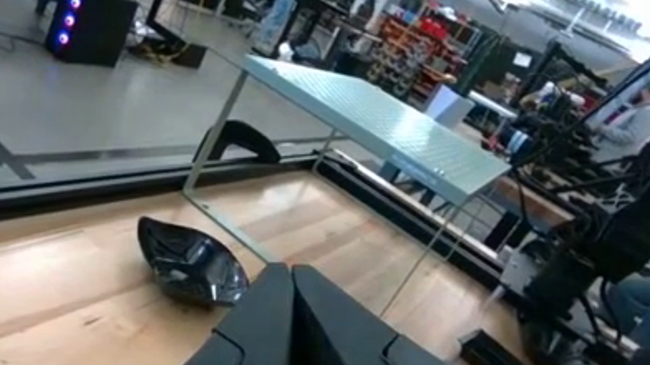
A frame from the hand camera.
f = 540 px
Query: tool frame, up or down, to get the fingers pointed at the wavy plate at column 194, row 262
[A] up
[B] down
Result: B
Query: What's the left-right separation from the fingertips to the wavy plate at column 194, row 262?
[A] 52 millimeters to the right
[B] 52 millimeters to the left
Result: B
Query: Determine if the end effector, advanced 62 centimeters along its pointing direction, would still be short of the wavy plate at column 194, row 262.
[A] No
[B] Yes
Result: A
